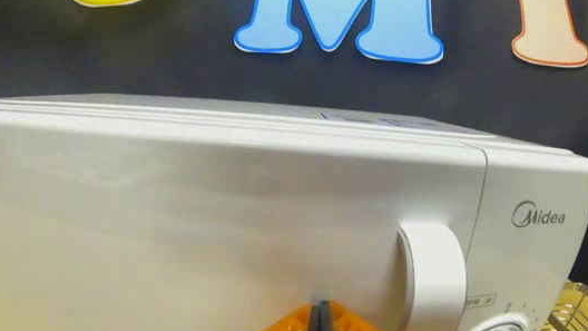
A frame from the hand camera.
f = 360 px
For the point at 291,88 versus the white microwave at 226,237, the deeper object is the point at 291,88.
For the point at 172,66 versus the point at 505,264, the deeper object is the point at 172,66.
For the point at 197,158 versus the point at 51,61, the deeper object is the point at 51,61.
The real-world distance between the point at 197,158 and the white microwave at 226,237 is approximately 33 millimeters.
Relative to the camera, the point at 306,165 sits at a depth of 118 millimeters.
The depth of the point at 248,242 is 123 millimeters.
